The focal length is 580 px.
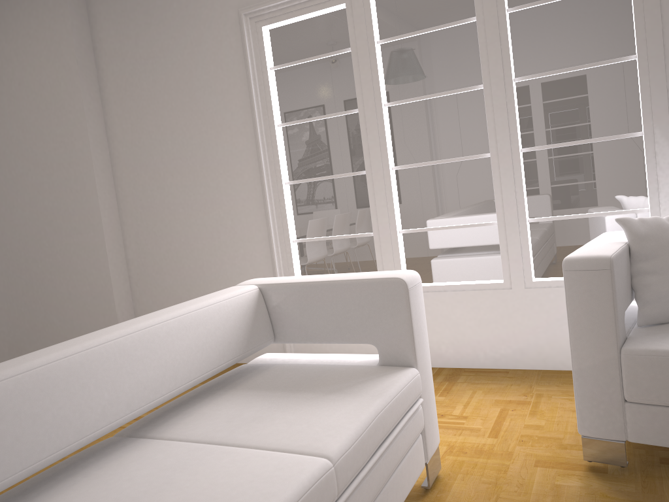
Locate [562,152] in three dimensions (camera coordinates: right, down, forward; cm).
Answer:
(129, -49, 328)

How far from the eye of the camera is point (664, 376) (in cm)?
205

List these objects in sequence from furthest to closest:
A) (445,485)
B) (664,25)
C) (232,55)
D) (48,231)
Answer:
(48,231)
(232,55)
(664,25)
(445,485)

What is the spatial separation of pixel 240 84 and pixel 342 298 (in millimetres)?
2342

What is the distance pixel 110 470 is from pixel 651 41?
123 inches

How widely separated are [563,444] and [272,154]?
257 cm

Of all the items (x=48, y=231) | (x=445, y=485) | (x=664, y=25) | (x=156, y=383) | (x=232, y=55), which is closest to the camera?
(x=156, y=383)

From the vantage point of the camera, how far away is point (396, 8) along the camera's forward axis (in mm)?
3584

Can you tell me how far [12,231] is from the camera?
16.7 ft

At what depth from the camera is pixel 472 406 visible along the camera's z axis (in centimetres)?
302

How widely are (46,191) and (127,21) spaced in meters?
1.56

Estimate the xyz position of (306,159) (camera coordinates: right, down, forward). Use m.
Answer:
(-0.19, -0.55, 3.99)

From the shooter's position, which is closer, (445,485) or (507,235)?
(445,485)

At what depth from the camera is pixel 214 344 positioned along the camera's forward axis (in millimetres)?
2090

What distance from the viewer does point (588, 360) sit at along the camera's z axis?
2.21 m

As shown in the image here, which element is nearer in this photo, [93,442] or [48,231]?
[93,442]

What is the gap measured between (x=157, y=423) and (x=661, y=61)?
9.60 ft

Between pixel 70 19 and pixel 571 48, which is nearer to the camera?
pixel 571 48

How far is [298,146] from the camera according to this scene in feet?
13.1

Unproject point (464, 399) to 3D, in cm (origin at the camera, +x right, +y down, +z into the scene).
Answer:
(70, 87, 313)

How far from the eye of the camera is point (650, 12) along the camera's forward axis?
297 cm

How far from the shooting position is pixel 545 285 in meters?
3.37

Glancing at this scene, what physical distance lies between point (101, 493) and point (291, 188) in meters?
2.83
